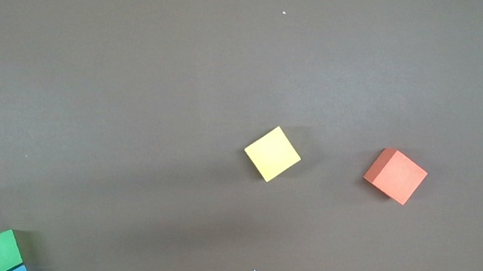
Query: Which of the two gets the larger horizontal pixel coordinate, the yellow block located at (272, 153) or the orange cube located at (394, 174)?
A) the yellow block B) the orange cube
Result: B
Query: If the hand sits mid-frame, which side of it, right or left, has more room to spare because of the orange cube located at (394, 174)?
A) left B) right
Result: A
